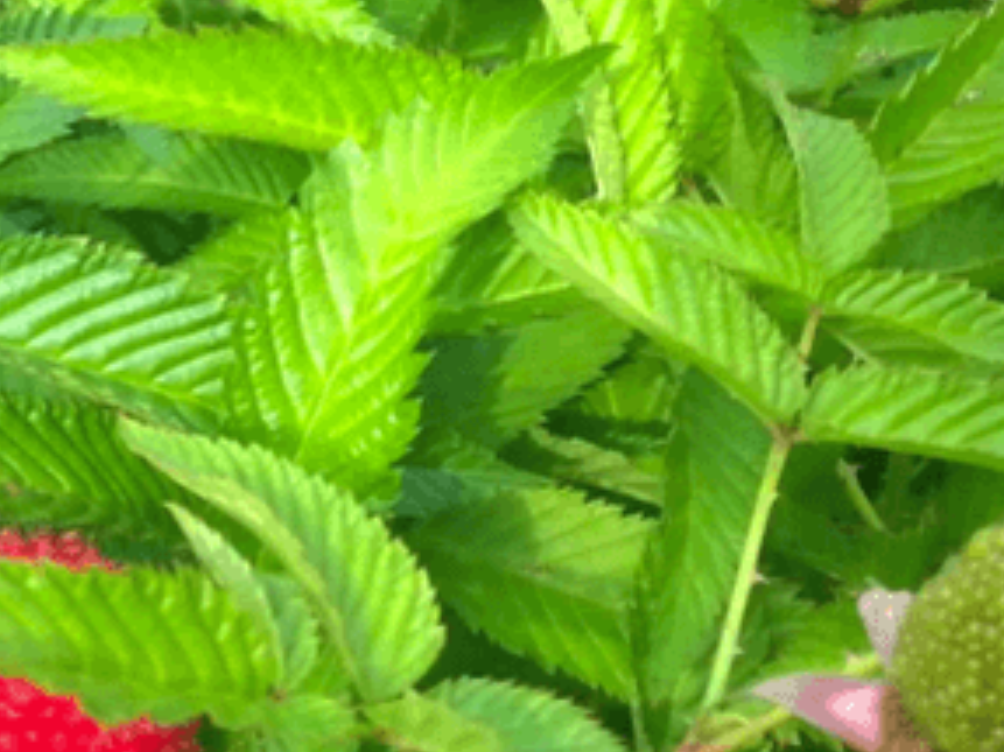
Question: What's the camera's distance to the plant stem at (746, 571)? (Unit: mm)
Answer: Around 247 mm.

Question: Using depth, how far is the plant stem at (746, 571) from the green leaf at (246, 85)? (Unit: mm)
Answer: Around 66 mm.

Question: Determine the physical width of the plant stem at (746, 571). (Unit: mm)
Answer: Around 2 mm.

